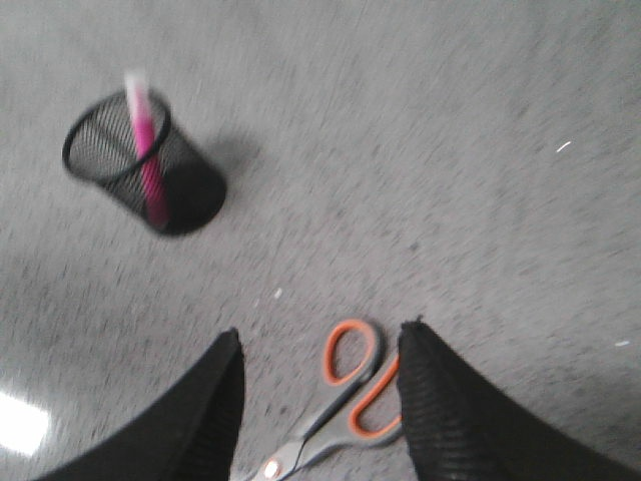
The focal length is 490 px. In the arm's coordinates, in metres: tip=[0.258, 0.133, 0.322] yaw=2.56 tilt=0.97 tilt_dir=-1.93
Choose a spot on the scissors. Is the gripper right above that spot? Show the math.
Scissors: pixel (328, 426)
Spot straight below the gripper: (442, 466)
Offset right in the image ≈ -0.063 m
Offset up in the image ≈ 0.026 m
Image right, in the arm's axes = (cos(yaw), sin(yaw)) = (cos(2.56), sin(2.56)) = (-0.836, 0.549)
Image up, in the arm's axes = (-sin(yaw), cos(yaw)) = (-0.549, -0.836)
Move = offset right * image right + offset up * image up = -0.063 * (-0.836, 0.549) + 0.026 * (-0.549, -0.836) = (0.038, -0.056) m
New position = tip + move = (0.258, 0.133) + (0.038, -0.056) = (0.296, 0.077) m
Distance to move = sqrt(0.038^2 + (-0.056)^2) = 0.068 m
Lined up (within 0.02 m)? 0.068 >= 0.02, so no
